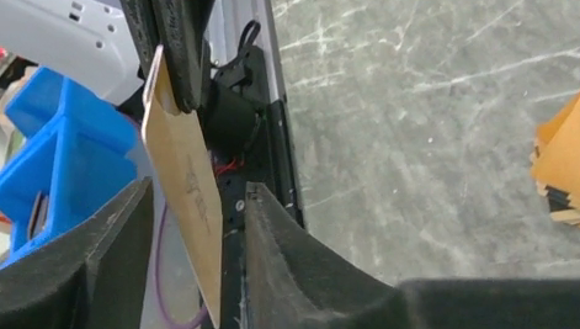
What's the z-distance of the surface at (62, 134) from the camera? 56.9 centimeters
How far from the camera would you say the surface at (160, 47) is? 15.4 centimeters
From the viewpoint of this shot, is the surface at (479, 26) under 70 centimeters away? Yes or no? Yes
